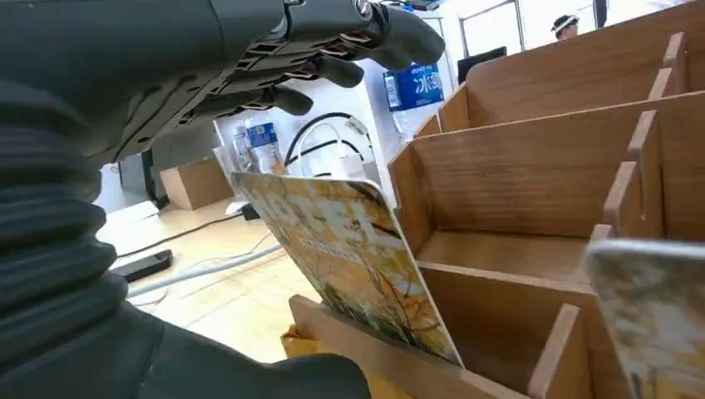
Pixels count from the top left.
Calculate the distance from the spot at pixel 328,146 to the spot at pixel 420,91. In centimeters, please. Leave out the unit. 20.4
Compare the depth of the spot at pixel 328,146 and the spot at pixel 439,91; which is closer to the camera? spot at pixel 439,91
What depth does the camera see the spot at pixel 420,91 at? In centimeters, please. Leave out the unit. 36.0
